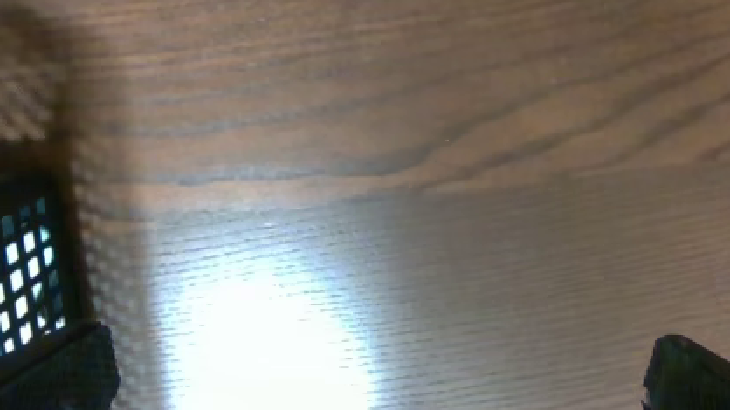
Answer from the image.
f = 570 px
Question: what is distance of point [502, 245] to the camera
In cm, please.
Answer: 30.1 cm

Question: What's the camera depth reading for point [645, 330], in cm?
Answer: 31.4 cm

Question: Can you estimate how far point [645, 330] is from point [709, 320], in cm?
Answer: 3.6 cm

